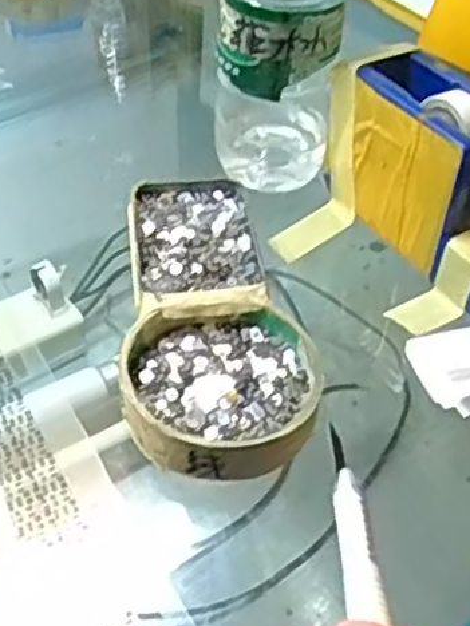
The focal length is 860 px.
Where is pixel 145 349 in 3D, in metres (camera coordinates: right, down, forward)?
(-0.039, 0.015, 0.375)

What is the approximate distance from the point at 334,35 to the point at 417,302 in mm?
138

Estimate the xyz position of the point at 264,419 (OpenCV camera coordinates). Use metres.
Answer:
(0.012, 0.042, 0.356)

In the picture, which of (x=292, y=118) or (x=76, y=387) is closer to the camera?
(x=76, y=387)

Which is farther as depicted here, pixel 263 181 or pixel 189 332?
pixel 263 181

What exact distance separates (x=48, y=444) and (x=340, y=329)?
321mm

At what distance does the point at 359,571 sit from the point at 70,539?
5.83 inches

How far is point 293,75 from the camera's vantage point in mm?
416

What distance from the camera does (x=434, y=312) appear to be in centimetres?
41.8

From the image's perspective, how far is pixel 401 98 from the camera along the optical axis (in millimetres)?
399

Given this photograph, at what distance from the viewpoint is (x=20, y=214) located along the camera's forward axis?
0.710 metres

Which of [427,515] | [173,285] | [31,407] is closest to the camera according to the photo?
[31,407]

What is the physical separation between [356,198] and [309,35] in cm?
9.1

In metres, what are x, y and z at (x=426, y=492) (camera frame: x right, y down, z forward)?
(0.118, 0.109, 0.550)

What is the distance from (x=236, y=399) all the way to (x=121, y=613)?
3.68 inches

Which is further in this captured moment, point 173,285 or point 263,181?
point 263,181

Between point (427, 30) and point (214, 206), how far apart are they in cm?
25.5

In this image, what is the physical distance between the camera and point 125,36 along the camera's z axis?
31.54 inches

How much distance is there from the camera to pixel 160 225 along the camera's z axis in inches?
17.01

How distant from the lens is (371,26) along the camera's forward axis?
0.654 metres

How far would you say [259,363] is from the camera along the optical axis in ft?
1.230

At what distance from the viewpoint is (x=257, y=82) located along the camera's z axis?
0.424m

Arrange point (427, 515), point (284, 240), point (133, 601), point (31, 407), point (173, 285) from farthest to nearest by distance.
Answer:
point (427, 515) → point (284, 240) → point (173, 285) → point (31, 407) → point (133, 601)
